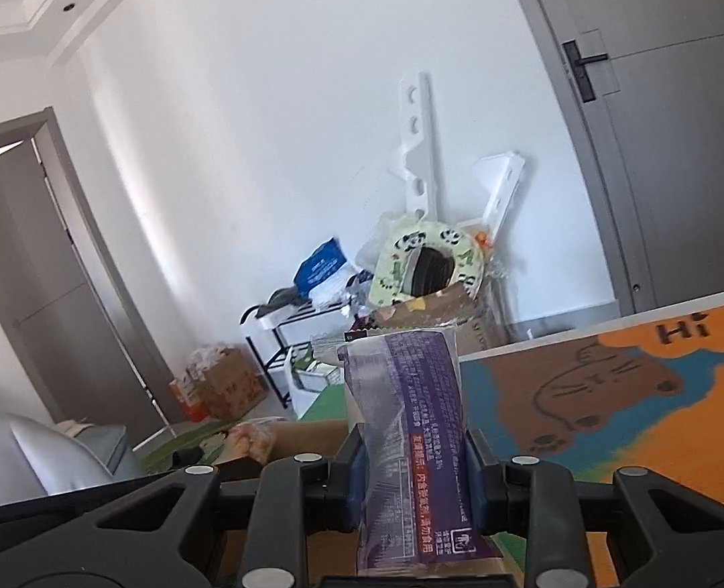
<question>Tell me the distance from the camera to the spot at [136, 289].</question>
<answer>265 centimetres</answer>
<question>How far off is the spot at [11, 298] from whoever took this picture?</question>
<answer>215 centimetres</answer>
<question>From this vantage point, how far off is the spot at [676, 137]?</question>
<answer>147 centimetres</answer>
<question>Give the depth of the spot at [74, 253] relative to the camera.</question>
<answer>253 centimetres</answer>
